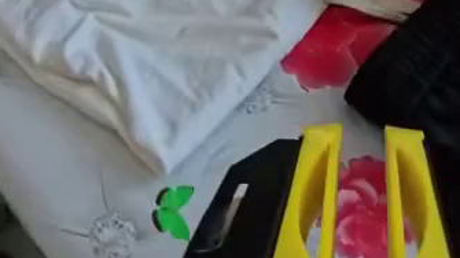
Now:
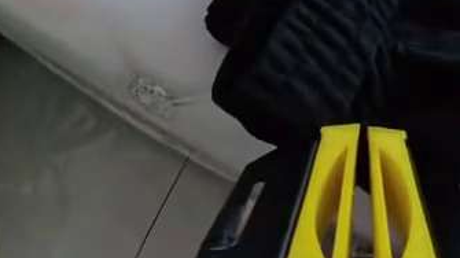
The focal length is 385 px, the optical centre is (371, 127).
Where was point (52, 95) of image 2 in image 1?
hidden
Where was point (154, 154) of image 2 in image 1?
out of view
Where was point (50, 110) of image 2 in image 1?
hidden
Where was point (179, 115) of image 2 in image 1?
out of view
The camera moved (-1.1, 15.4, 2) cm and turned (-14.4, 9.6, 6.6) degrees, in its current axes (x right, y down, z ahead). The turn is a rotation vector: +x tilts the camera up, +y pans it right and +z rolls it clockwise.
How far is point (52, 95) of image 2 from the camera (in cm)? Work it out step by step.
In image 1: hidden, so can't triangulate
Estimated depth ≈ 74.6 cm
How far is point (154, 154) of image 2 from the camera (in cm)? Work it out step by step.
In image 1: out of view, so can't triangulate
Estimated depth ≈ 82.9 cm
